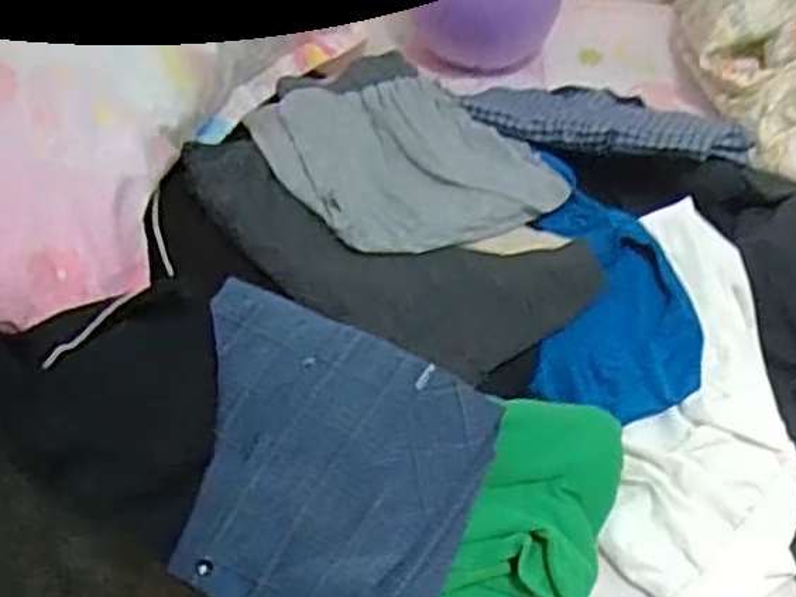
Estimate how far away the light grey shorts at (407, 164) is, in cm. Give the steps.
Endpoints: (244, 119), (569, 193)
Physical size ≈ 29.7 cm
Apparent size = √((569 − 244)² + (193 − 119)²) = 333 px
Focal length ≈ 850 px
Distance from the camera = focal length × physical size ÷ apparent size = 850 × 29.7 ÷ 333 = 75.8 cm
